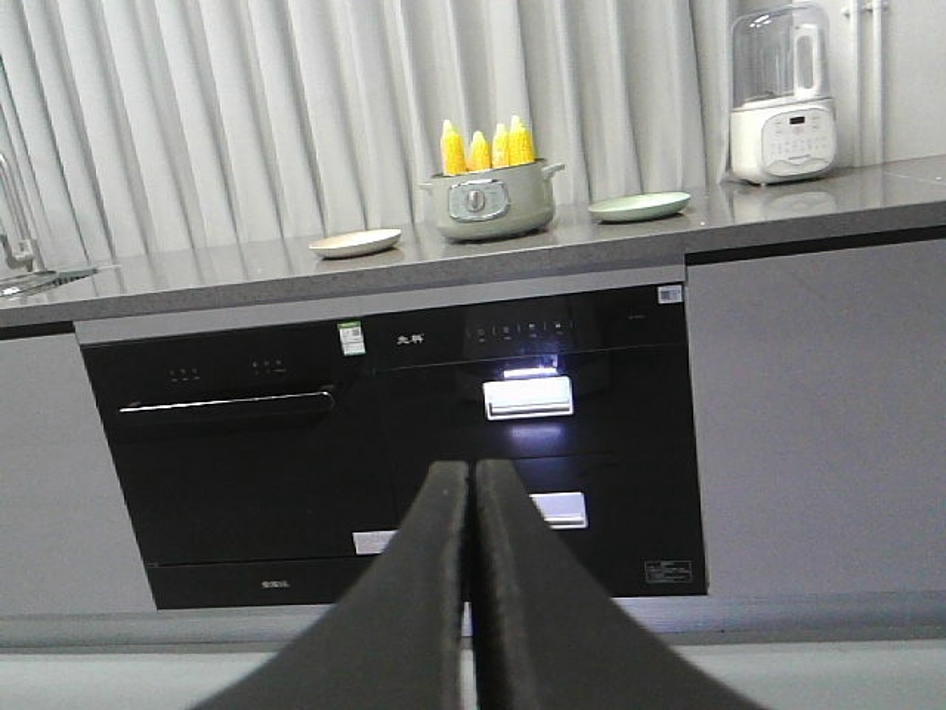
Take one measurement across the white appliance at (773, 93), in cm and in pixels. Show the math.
True size ≈ 22.1 cm
Edges: (733, 93), (828, 93)
Apparent size = 828 - 733 = 95 px
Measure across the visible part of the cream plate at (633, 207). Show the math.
True size ≈ 17.8 cm
Edges: (592, 213), (687, 201)
Apparent size = √((687 - 592)² + (213 - 201)²) = 96 px
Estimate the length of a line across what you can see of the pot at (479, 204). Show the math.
True size ≈ 22.9 cm
Edges: (436, 211), (551, 193)
Apparent size = √((551 - 436)² + (211 - 193)²) = 116 px
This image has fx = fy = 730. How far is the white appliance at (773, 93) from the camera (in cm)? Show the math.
Distance = focal length × true size / apparent size = 730 × 22.1 / 95 = 169.8 cm
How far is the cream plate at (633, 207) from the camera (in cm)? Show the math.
Distance = focal length × true size / apparent size = 730 × 17.8 / 96 = 135.4 cm
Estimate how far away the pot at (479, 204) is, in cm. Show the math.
Distance = focal length × true size / apparent size = 730 × 22.9 / 116 = 144.1 cm
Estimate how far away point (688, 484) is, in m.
1.375
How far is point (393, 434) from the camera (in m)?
1.436
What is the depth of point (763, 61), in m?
1.652
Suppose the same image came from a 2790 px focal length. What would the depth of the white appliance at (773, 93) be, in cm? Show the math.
Distance = focal length × true size / apparent size = 2790 × 22.1 / 95 = 649.0 cm
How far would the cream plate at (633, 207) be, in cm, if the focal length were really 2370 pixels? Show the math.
Distance = focal length × true size / apparent size = 2370 × 17.8 / 96 = 439.4 cm
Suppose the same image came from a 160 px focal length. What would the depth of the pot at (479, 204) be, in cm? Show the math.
Distance = focal length × true size / apparent size = 160 × 22.9 / 116 = 31.6 cm
